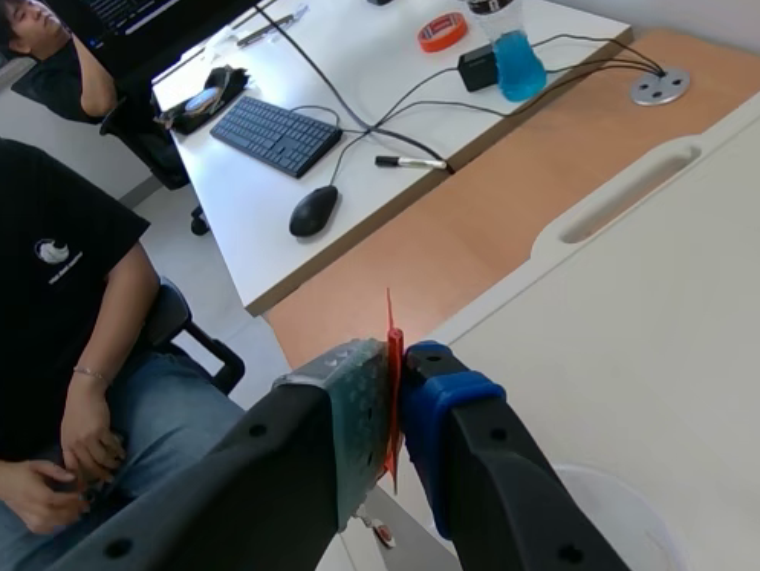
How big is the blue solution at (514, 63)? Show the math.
Real size ≈ 9.1 cm
Endpoints: (501, 37), (531, 97)
Size in pixels = √((531 − 501)² + (97 − 37)²) = 67 px
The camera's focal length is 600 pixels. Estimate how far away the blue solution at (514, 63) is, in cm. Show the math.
Distance = focal length × real size / size in pixels = 600 × 9.1 / 67 = 81.5 cm
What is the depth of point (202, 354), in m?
1.43
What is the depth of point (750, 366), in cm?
27.7
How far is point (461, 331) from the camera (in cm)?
35.7
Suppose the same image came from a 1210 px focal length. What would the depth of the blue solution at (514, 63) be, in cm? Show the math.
Distance = focal length × real size / size in pixels = 1210 × 9.1 / 67 = 164.3 cm
